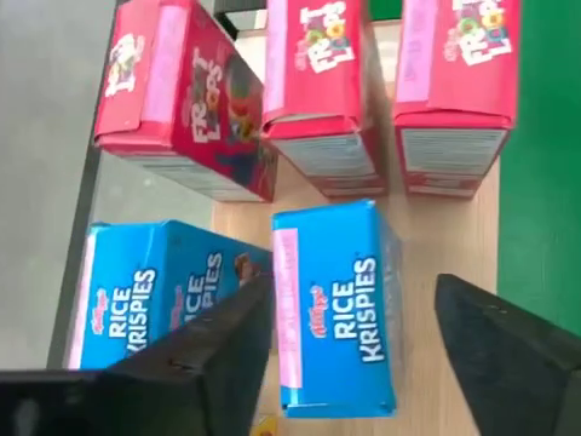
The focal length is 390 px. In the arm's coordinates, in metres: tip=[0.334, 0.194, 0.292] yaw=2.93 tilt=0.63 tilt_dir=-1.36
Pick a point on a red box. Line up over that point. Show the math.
Red box: pixel (458, 62)
Spot straight below the gripper: (371, 293)
Error right in the image ≈ 0.033 m
Error up in the image ≈ 0.080 m
Image right, in the arm's axes = (cos(yaw), sin(yaw)) = (cos(2.93), sin(2.93)) = (-0.978, 0.210)
Image up, in the arm's axes = (-sin(yaw), cos(yaw)) = (-0.210, -0.978)
Move = error right · image right + error up · image up = 0.033 · (-0.978, 0.210) + 0.080 · (-0.210, -0.978) = (-0.049, -0.071) m
Goal = tip + move = (0.334, 0.194) + (-0.049, -0.071) = (0.285, 0.123) m
Length of the move = √((-0.049)² + (-0.071)²) = 0.086 m
Lined up to begin with (within 0.02 m)? 0.086 ≥ 0.02, so no
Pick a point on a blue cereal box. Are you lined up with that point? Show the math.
Blue cereal box: pixel (165, 267)
Spot straight below the gripper: (371, 293)
Error right in the image ≈ -0.083 m
Error up in the image ≈ 0.012 m
Image right, in the arm's axes = (cos(yaw), sin(yaw)) = (cos(2.93), sin(2.93)) = (-0.978, 0.210)
Image up, in the arm's axes = (-sin(yaw), cos(yaw)) = (-0.210, -0.978)
Move = error right · image right + error up · image up = -0.083 · (-0.978, 0.210) + 0.012 · (-0.210, -0.978) = (0.079, -0.029) m
Goal = tip + move = (0.334, 0.194) + (0.079, -0.029) = (0.413, 0.165) m
Length of the move = √(0.079² + (-0.029)²) = 0.084 m
Lined up (within 0.02 m)? 0.084 ≥ 0.02, so no
